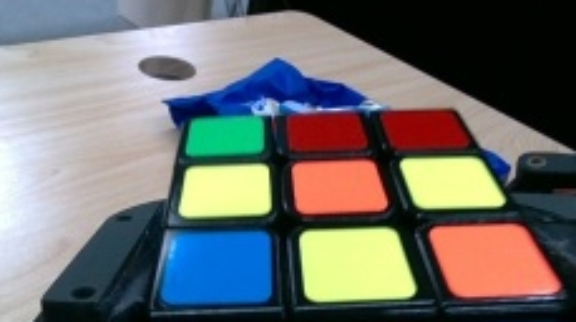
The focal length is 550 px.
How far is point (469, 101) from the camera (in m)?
0.53
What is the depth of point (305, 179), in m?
0.08
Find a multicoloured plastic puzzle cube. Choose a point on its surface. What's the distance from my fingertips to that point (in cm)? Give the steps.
Where the fingertips would meet: pixel (324, 241), depth ≈ 11.2 cm
Multicoloured plastic puzzle cube: pixel (360, 295), depth ≈ 6.6 cm
Ahead = object depth − fingertip depth = 6.6 − 11.2 = -4.6 cm
Right of the fingertips ≈ 0.0 cm
Down from the fingertips ≈ 0.6 cm
Straight-line distance = √(ahead² + right² + down²) = √((-4.6)² + 0.0² + 0.6²) = 4.6 cm
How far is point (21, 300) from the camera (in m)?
0.25
